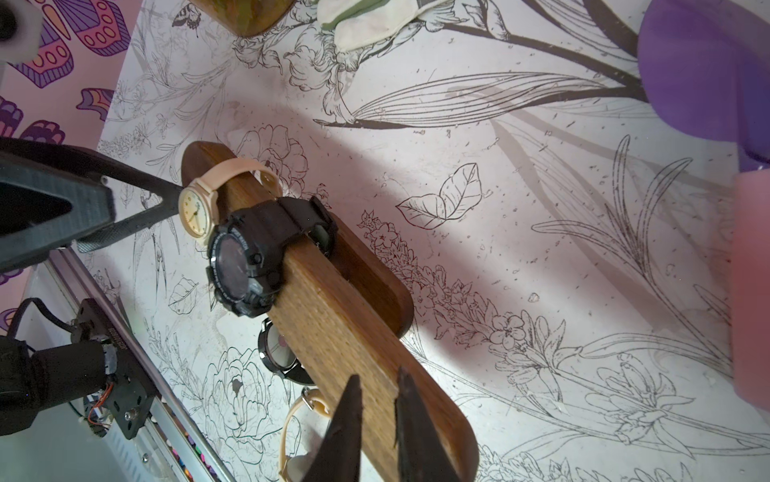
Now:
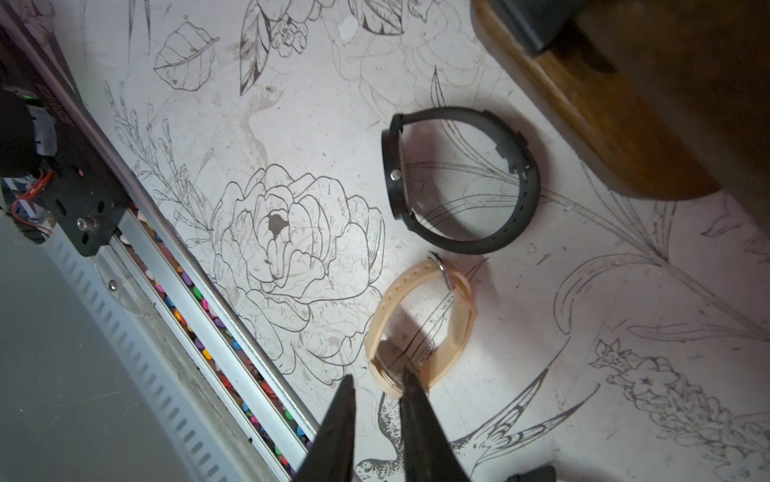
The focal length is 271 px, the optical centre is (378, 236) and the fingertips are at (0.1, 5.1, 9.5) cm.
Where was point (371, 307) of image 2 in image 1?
[295, 431]
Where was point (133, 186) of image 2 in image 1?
[158, 380]
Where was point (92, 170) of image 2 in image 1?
[135, 375]
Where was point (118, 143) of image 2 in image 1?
[150, 353]
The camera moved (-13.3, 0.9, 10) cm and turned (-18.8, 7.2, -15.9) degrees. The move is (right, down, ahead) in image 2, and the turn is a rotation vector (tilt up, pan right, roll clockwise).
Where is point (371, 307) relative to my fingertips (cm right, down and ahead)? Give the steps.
Match in image 1: (295, 431)
Lens distortion: small
Without the rotation = (295, 431) rotated by (18.8, -7.2, 15.9) degrees = (236, 296)
Parallax in x = 236 - 371 = -135 px
Pixels from centre = 236 - 378 = -142 px
Depth = (focal length · move right - pixels from centre · move ahead) / parallax = (271 · (-13.3) - (-142) · 10) / (-135) = (-3604.3 - (-1420)) / (-135) = -2184.3 / (-135) = 16.2 cm
Right of the camera ≈ -0.4 cm
Down from the camera ≈ 4.0 cm
From the fingertips = (right, down, depth) - fingertips = (-0.4, 4.0, 16.2) - (0.1, 5.1, 9.5) = (-0.5, -1.1, 6.7) cm
Between the fingers? no
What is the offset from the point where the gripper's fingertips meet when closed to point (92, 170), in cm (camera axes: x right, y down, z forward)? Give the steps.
Match in image 1: (135, 375)
Lens distortion: small, but non-square pixels can throw off triangulation
Depth ≈ 20.9 cm
Right of the camera ≈ -22.1 cm
Down from the camera ≈ -4.7 cm
From the fingertips = (right, down, depth) - fingertips = (-22.1, -4.7, 20.9) - (0.1, 5.1, 9.5) = (-22.2, -9.8, 11.4) cm
Between the fingers? no
